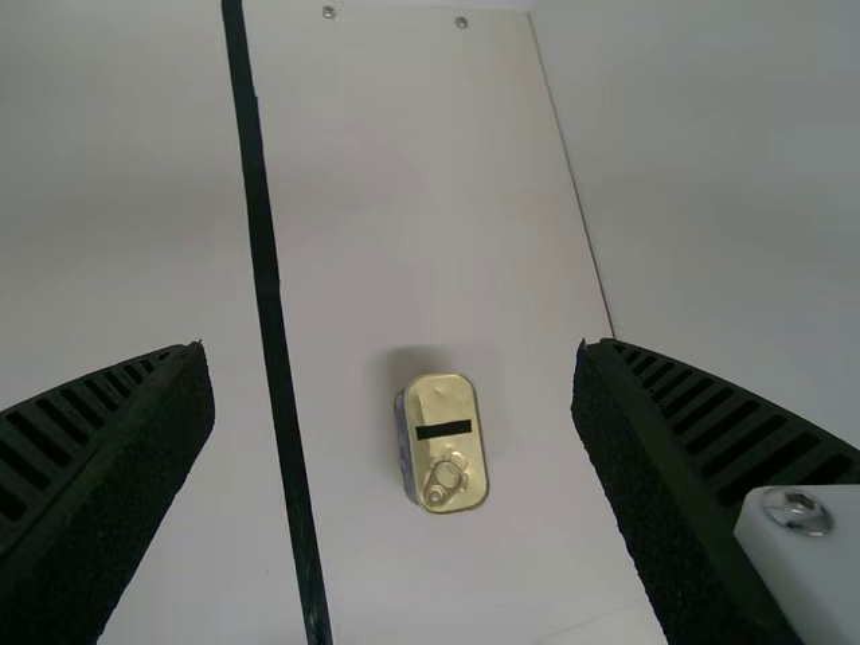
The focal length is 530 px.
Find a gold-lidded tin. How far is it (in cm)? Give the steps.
Position in the image: (444, 466)
Edge pixels: (430, 375), (449, 512)
Apparent span = sqrt((449 - 430)^2 + (512 - 375)^2) = 138 px
Real span ≈ 9.9 cm
Distance = focal length * real span / apparent span = 530 * 9.9 / 138 = 38.0 cm
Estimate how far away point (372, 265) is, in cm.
45.6
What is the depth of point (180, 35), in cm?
45.8
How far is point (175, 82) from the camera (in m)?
0.446
